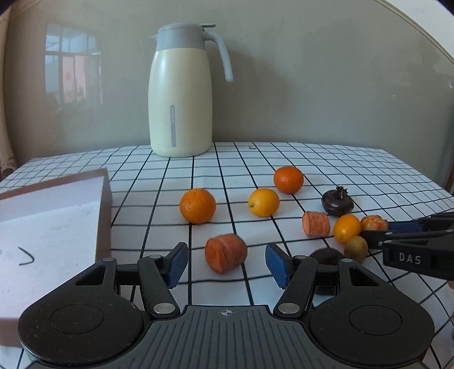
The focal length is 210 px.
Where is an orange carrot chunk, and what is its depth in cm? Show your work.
Location: (226, 253)
Endpoints: (206, 261), (244, 241)
Apparent size = sqrt((244 - 206)^2 + (261 - 241)^2) = 43 px
Actual size ≈ 3.6 cm
Depth = focal length * actual size / apparent size = 210 * 3.6 / 43 = 17.6 cm
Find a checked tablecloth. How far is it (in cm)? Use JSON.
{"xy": [284, 159], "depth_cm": 42.6}
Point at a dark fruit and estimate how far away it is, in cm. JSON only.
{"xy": [338, 201], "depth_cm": 24.4}
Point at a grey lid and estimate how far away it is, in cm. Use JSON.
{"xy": [180, 38], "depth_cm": 30.6}
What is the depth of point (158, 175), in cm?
34.5
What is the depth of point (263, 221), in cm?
24.3
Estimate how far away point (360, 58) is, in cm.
44.4
